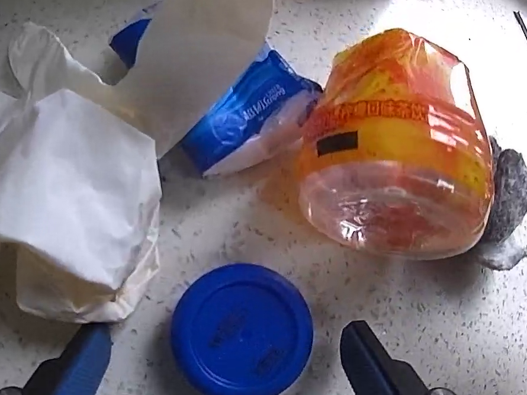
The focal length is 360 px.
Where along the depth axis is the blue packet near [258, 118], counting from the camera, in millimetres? 124 mm
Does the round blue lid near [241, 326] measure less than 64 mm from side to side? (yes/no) yes
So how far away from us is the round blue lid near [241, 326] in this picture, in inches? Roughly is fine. 4 in
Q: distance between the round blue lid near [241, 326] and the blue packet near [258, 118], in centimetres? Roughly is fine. 7 cm
